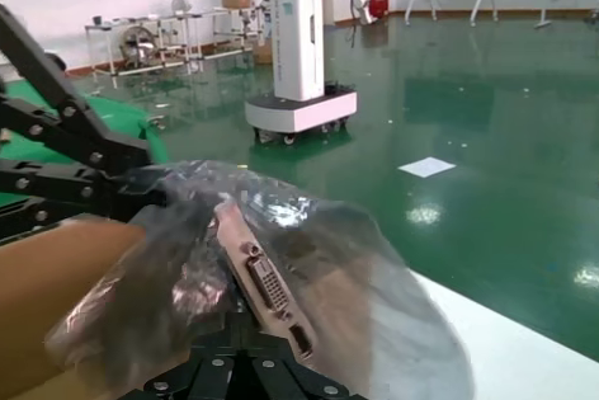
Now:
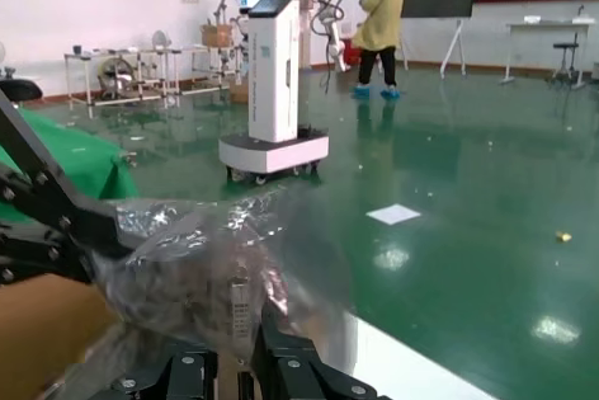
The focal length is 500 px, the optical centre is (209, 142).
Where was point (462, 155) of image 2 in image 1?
[496, 104]
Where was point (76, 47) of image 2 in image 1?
[96, 18]
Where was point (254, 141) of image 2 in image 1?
[280, 101]
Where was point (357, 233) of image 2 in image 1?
[389, 187]
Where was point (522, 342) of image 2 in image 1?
[564, 288]
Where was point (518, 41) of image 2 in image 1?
out of view
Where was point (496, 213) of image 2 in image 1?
[535, 161]
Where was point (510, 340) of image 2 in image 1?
[553, 288]
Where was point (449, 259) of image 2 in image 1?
[486, 210]
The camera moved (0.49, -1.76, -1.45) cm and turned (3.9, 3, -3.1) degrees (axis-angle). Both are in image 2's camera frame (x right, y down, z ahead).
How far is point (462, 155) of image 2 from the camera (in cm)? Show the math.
Match in image 1: (496, 104)
Lens distortion: small
With the camera's turn undone = (496, 104) rotated by (-3.9, -3, 3.1) degrees = (462, 153)
Disparity in y = 153 − 155 = -2 px, too small to triangulate
Depth ≈ 360.2 cm
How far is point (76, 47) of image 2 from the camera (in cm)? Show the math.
Match in image 1: (96, 18)
Lens distortion: small
With the camera's turn undone = (96, 18) rotated by (-3.9, -3, 3.1) degrees = (76, 46)
Disparity in y = 46 − 47 = -1 px, too small to triangulate
Depth ≈ 538.3 cm
